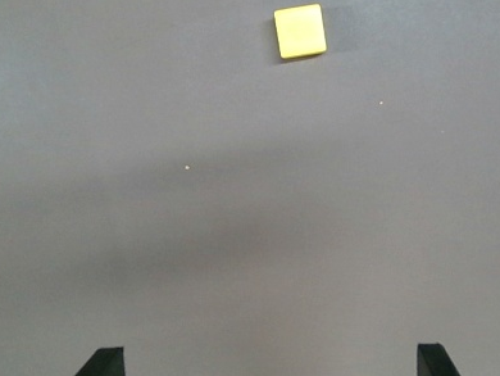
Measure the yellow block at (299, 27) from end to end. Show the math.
True size ≈ 5.2 cm
Endpoints: (296, 6), (304, 56)
Apparent size = √((304 − 296)² + (56 − 6)²) = 51 px
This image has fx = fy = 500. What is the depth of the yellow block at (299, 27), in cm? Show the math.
Distance = focal length × true size ÷ apparent size = 500 × 5.2 ÷ 51 = 51.0 cm
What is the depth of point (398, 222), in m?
0.618
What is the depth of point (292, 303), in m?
0.642
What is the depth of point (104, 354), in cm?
14.4
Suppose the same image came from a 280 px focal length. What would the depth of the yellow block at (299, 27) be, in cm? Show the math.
Distance = focal length × true size ÷ apparent size = 280 × 5.2 ÷ 51 = 28.5 cm
